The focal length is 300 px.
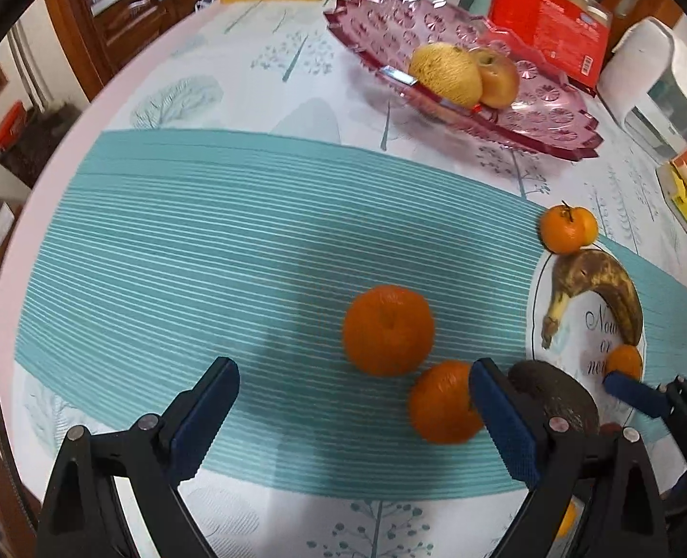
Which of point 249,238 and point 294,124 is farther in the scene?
point 294,124

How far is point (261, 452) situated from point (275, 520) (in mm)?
46

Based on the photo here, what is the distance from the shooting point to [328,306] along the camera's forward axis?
16.6cm

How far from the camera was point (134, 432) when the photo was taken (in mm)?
60

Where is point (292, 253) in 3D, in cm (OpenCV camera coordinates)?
(-3.0, -1.5, 17.4)

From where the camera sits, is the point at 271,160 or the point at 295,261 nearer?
the point at 295,261

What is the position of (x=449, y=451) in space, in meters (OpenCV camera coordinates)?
(0.062, 0.102, 0.146)

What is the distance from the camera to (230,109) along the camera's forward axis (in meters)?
0.209

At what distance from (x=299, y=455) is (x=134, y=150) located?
0.263m

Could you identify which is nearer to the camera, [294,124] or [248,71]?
[294,124]

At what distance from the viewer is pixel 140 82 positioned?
0.220 metres

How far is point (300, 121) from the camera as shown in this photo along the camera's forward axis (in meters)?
0.210

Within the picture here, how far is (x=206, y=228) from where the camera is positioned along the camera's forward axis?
0.173 metres

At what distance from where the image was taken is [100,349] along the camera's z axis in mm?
140

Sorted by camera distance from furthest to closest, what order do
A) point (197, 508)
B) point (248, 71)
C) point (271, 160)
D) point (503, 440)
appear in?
point (248, 71) → point (271, 160) → point (197, 508) → point (503, 440)

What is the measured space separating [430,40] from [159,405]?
425 millimetres

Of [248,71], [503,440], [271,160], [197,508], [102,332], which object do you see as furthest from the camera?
[248,71]

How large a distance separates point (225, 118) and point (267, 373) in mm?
200

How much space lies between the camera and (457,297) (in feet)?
0.580

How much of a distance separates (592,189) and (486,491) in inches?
12.92

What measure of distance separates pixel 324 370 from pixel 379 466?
65 millimetres

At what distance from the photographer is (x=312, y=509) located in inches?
5.03

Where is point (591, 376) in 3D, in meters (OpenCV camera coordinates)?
(0.204, 0.081, 0.169)
